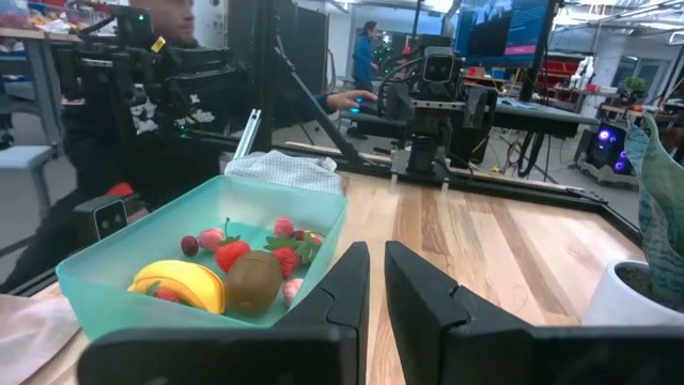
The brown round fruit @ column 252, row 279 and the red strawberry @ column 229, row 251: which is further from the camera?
the red strawberry
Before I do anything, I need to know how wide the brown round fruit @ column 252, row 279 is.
about 5.1 cm
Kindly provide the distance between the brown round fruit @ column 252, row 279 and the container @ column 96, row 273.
about 13.2 cm
